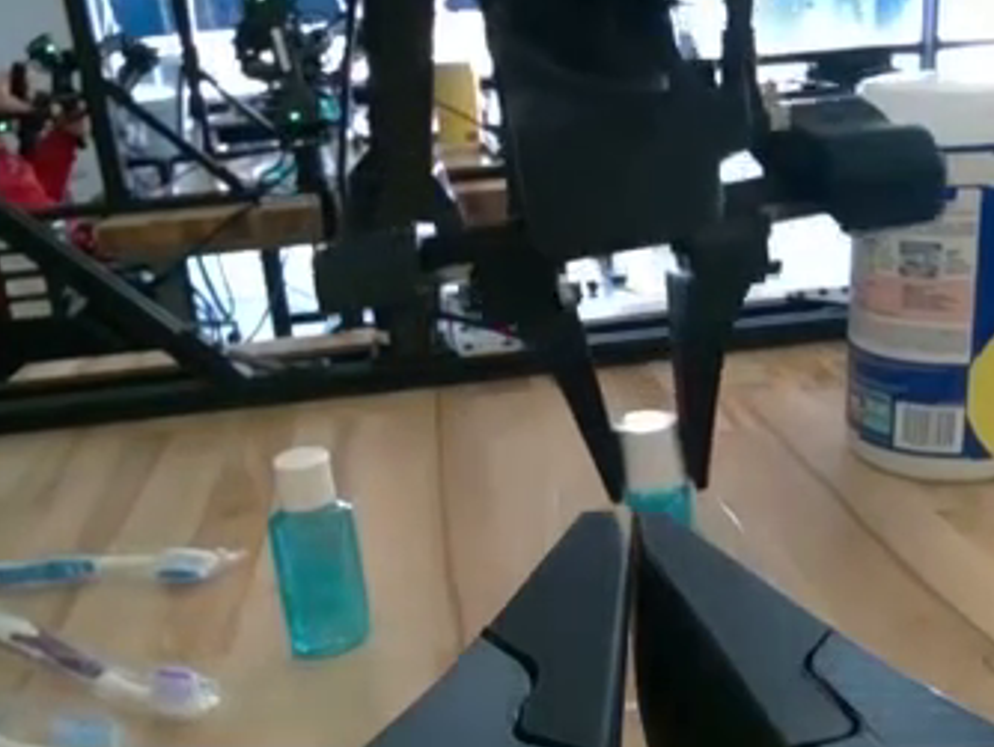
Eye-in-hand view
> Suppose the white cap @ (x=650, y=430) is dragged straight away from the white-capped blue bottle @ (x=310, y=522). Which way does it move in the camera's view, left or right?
right
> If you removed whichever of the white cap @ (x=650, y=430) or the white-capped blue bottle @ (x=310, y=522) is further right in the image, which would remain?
the white-capped blue bottle
